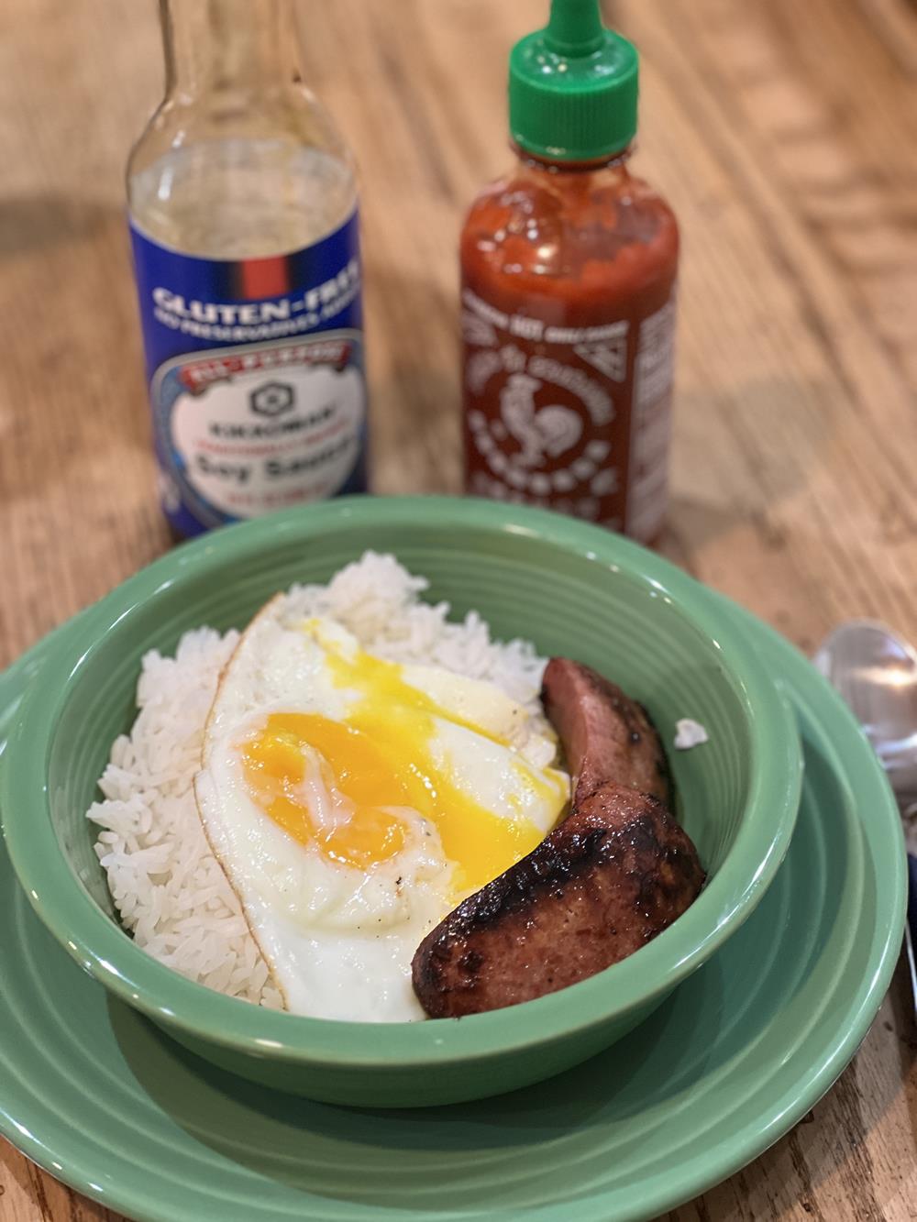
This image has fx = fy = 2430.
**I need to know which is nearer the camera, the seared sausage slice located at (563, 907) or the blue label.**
seared sausage slice

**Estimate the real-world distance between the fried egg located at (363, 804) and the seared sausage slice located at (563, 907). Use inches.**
2.3

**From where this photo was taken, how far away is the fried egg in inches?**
21.0

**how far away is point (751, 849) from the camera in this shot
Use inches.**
19.9

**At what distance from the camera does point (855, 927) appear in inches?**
20.9

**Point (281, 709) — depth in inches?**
21.9

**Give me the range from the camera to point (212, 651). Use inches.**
23.1

